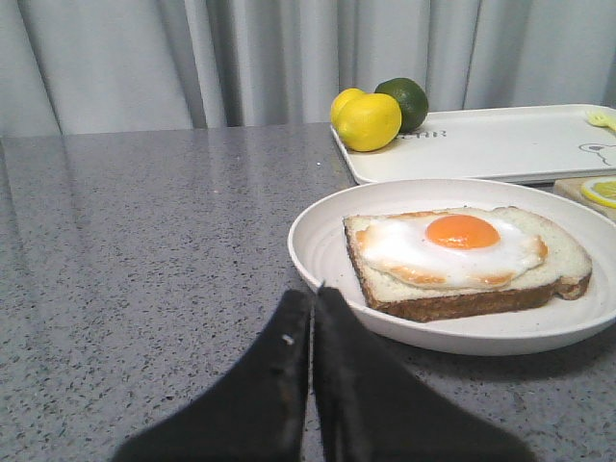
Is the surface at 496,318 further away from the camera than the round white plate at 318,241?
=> no
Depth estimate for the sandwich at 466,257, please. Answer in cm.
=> 26.6 centimeters
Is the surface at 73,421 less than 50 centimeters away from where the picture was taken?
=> yes
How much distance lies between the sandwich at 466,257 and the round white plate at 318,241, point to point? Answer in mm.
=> 99 millimeters
